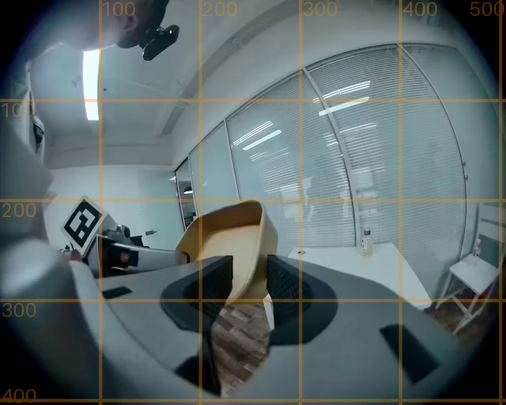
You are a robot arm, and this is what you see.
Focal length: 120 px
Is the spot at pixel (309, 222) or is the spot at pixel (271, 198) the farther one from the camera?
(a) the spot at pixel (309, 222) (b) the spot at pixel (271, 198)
(b) the spot at pixel (271, 198)
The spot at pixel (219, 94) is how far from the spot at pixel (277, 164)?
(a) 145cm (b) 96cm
(a) 145cm
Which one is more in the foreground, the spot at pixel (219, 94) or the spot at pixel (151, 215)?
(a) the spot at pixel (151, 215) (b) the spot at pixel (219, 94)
(b) the spot at pixel (219, 94)
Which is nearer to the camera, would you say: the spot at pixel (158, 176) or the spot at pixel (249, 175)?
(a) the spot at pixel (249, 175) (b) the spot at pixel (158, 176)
(a) the spot at pixel (249, 175)
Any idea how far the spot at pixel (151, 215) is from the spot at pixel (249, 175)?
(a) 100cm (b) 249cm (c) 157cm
(b) 249cm
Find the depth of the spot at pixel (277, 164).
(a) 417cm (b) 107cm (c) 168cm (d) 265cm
(b) 107cm
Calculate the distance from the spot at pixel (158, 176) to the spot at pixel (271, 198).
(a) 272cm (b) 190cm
(a) 272cm
